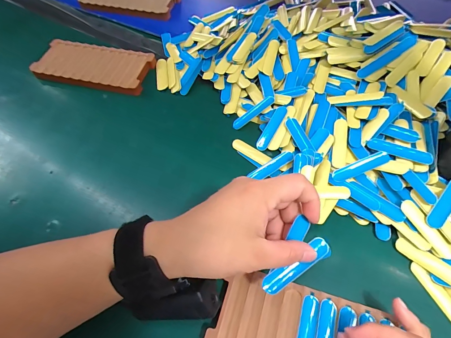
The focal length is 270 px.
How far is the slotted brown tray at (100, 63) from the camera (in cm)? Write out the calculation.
Edge pixels: (32, 62), (143, 79)
True size ≈ 17.0 cm
Size in the image = √((143 - 32)² + (79 - 62)²) = 112 px
Distance from the camera = focal length · true size / size in the image = 270 · 17.0 / 112 = 41.0 cm
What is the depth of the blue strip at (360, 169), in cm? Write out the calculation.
Edge pixels: (330, 179), (387, 154)
True size ≈ 6.9 cm
Size in the image = √((387 - 330)² + (179 - 154)²) = 62 px
Distance from the camera = focal length · true size / size in the image = 270 · 6.9 / 62 = 30.0 cm
